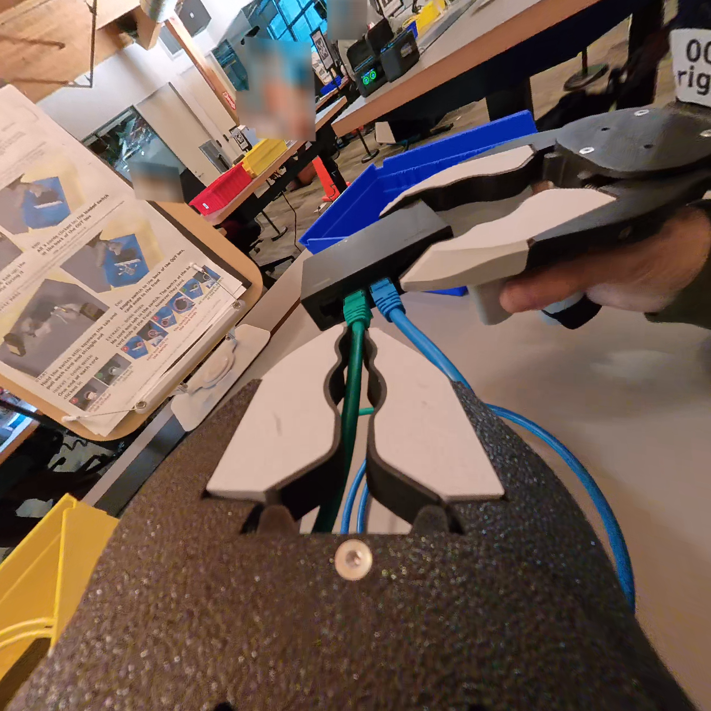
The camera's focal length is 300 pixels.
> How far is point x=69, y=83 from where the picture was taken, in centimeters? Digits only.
496.6
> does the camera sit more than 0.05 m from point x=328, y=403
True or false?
True
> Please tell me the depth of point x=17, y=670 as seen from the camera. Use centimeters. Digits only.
25.7
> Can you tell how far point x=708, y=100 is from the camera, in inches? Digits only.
5.2
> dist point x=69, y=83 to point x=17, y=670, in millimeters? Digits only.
8071
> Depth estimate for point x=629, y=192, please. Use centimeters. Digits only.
12.5
